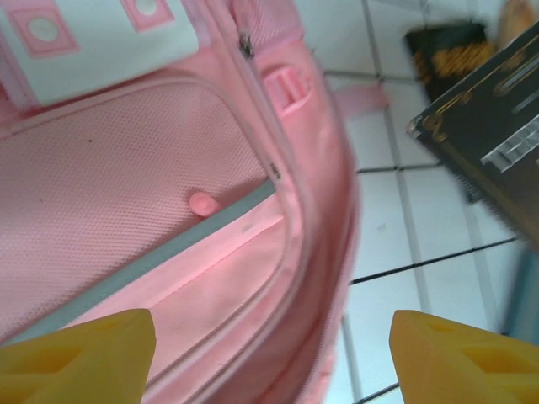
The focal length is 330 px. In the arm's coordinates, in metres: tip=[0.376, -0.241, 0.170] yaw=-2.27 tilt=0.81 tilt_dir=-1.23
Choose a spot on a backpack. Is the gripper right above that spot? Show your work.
Backpack: pixel (178, 183)
Going straight down, the gripper lands at: (181, 300)
Error right in the image ≈ -0.005 m
Error up in the image ≈ 0.069 m
Image right, in the arm's axes = (cos(yaw), sin(yaw)) = (cos(-2.27), sin(-2.27)) = (-0.644, -0.765)
Image up, in the arm's axes = (-sin(yaw), cos(yaw)) = (0.765, -0.644)
Move = error right × image right + error up × image up = -0.005 × (-0.644, -0.765) + 0.069 × (0.765, -0.644) = (0.056, -0.041) m
Target = tip + move = (0.376, -0.241) + (0.056, -0.041) = (0.432, -0.282) m
Length of the move = √(0.056² + (-0.041)²) = 0.069 m
Lined up (within 0.02 m)? 0.069 ≥ 0.02, so no
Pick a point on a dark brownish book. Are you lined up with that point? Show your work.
Dark brownish book: pixel (480, 128)
Going straight down, the gripper lands at: (181, 300)
Error right in the image ≈ 0.147 m
Error up in the image ≈ 0.099 m
Image right, in the arm's axes = (cos(yaw), sin(yaw)) = (cos(-2.27), sin(-2.27)) = (-0.644, -0.765)
Image up, in the arm's axes = (-sin(yaw), cos(yaw)) = (0.765, -0.644)
Move = error right × image right + error up × image up = 0.147 × (-0.644, -0.765) + 0.099 × (0.765, -0.644) = (-0.019, -0.176) m
Target = tip + move = (0.376, -0.241) + (-0.019, -0.176) = (0.357, -0.417) m
Length of the move = √((-0.019)² + (-0.176)²) = 0.177 m
Lined up (within 0.02 m)? 0.177 ≥ 0.02, so no
